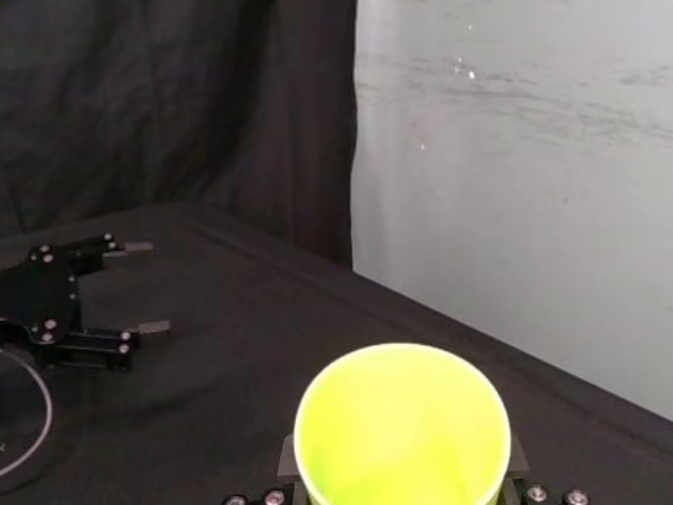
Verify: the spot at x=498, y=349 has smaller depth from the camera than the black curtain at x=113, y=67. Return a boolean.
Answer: true
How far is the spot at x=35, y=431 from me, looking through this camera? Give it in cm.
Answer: 40.1 cm
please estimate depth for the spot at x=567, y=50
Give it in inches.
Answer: 25.4 in
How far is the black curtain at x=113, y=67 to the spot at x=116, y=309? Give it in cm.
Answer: 34.3 cm
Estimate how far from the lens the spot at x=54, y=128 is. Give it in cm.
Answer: 73.1 cm
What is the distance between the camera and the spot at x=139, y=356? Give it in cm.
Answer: 48.8 cm
